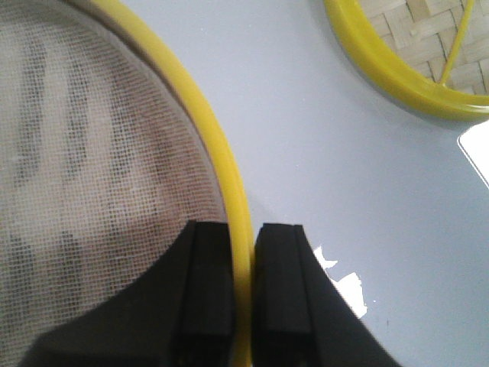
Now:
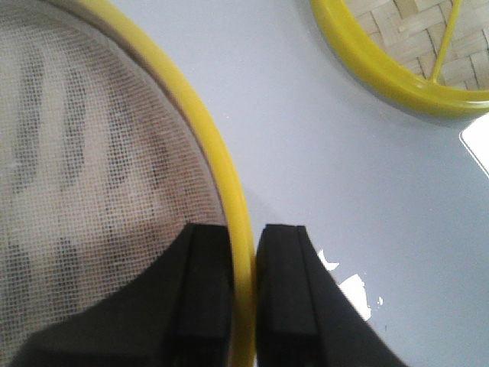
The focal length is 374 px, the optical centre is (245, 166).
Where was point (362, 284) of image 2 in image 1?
[359, 282]
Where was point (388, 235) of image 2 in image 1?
[388, 235]
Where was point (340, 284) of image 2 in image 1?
[337, 282]
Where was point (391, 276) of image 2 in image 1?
[389, 274]
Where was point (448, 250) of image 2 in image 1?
[446, 251]
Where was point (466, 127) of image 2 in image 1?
[467, 130]
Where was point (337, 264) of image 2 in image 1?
[335, 262]
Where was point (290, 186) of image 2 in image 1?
[295, 182]
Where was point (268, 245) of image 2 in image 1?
on the gripper
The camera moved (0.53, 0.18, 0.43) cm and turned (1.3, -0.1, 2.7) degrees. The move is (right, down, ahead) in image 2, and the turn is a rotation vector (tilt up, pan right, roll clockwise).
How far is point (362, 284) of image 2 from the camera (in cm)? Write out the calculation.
Match in image 1: (359, 282)
Lens distortion: small
Corrected for the turn = (359, 282) rotated by (-1.3, 0.1, -2.7) degrees = (366, 286)
Shift in x = 366 - 362 = 4 px, too small to triangulate
Estimated depth ≈ 24.6 cm
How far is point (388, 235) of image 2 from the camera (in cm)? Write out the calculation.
Match in image 1: (388, 235)
Lens distortion: small
Corrected for the turn = (388, 235) rotated by (-1.3, 0.1, -2.7) degrees = (393, 237)
Shift in x = 393 - 388 = 5 px, too small to triangulate
Estimated depth ≈ 25.8 cm
